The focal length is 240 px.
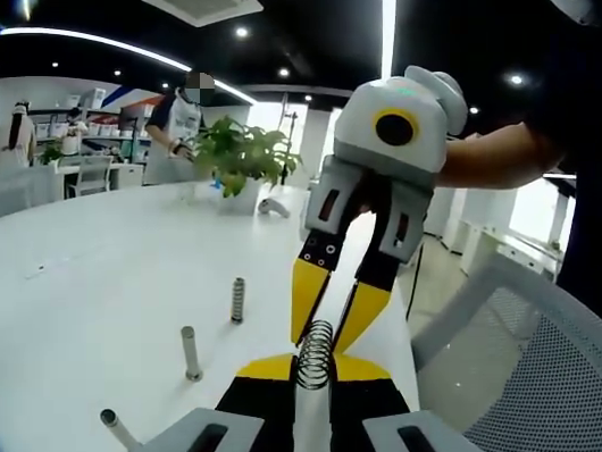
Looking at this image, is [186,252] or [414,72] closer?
[414,72]

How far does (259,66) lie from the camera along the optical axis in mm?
3988

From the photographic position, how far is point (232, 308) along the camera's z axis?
0.266m

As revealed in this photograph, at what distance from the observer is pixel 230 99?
5235mm

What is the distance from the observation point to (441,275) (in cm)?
288.3

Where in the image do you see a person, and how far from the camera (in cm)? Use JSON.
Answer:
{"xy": [182, 133], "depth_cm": 125.2}

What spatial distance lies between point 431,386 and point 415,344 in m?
0.073

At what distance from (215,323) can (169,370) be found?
9.1 centimetres

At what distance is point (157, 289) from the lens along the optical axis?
0.292 m

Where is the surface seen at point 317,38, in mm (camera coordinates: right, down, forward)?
(183, -2870, 2821)

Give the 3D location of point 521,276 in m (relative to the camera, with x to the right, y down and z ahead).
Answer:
(0.243, 0.051, 0.177)

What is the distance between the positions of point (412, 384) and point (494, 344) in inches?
4.03

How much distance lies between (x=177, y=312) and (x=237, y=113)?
6022 mm

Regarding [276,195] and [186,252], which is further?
[276,195]

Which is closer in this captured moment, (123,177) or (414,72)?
(414,72)

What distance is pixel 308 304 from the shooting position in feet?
0.417

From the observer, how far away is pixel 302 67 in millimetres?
3849

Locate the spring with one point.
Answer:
[315, 353]

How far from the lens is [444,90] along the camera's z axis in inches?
4.61
